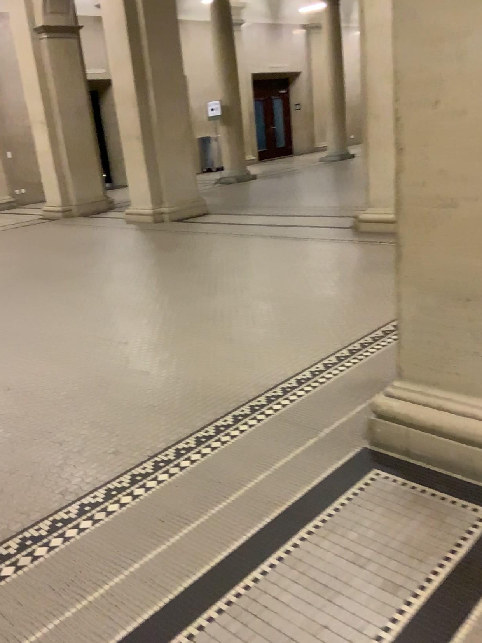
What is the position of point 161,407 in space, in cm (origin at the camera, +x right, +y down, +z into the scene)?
(-40, 44, 314)

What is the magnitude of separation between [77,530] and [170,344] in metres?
1.92

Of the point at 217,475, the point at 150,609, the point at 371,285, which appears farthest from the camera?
the point at 371,285

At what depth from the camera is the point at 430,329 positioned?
7.78ft

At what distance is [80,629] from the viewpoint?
1.76 meters

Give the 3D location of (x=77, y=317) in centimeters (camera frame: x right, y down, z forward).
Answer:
(-127, -3, 477)

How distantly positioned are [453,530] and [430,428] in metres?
0.45

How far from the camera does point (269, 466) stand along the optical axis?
252cm

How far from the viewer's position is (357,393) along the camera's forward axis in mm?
3115

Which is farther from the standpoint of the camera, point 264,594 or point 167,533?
point 167,533

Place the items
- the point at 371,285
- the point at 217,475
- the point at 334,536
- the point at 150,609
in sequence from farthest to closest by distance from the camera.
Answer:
the point at 371,285, the point at 217,475, the point at 334,536, the point at 150,609

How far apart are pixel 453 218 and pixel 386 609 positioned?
129 cm

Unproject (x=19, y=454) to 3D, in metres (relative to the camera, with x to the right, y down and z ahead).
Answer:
(-1.02, 0.61, 2.79)

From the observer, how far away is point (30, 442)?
2.89 m

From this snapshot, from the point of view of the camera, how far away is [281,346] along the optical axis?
3795 mm

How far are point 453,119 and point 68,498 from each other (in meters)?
1.97

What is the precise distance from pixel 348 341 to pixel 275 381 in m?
0.69

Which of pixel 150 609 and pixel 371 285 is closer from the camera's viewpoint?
pixel 150 609

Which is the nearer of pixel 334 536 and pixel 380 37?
pixel 334 536

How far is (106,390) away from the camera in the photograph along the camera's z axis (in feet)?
11.2

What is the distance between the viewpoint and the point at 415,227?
2.28m

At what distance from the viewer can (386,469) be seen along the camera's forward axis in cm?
243

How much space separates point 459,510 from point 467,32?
157 centimetres
